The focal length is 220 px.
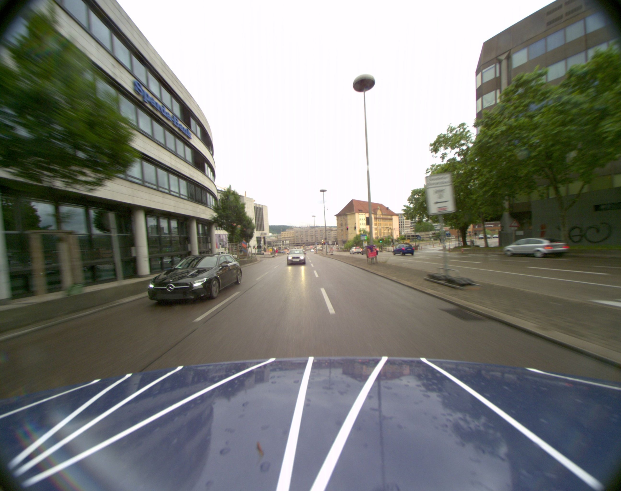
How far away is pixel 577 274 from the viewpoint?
929 centimetres

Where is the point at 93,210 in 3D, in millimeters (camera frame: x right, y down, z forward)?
(-12752, -2198, 12742)

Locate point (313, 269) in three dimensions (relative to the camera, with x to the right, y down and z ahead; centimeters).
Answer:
(11, 157, 1614)

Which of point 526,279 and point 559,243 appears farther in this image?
point 559,243

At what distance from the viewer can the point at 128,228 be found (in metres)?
15.2

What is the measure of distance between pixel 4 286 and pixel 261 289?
9.53 meters

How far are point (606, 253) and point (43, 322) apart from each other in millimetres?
28165

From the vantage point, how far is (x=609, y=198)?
1952cm

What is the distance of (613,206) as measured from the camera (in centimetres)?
1954

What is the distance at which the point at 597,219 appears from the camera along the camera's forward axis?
20390 mm

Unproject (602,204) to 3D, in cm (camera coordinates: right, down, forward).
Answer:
(2662, -402, 2000)

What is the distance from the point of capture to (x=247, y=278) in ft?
39.9

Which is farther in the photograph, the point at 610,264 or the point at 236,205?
the point at 236,205

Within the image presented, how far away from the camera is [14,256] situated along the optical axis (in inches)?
363

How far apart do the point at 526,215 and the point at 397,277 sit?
3194 centimetres

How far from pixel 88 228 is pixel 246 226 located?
18.9 metres

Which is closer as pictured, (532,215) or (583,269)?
(583,269)

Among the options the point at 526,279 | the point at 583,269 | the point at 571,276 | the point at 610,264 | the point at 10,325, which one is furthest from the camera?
the point at 610,264

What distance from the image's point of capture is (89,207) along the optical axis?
487 inches

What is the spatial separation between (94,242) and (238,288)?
10.4 meters

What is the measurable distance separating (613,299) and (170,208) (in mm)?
23150

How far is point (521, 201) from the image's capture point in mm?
29066

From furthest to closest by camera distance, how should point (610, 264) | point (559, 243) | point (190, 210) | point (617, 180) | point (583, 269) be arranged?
point (617, 180) → point (190, 210) → point (559, 243) → point (610, 264) → point (583, 269)
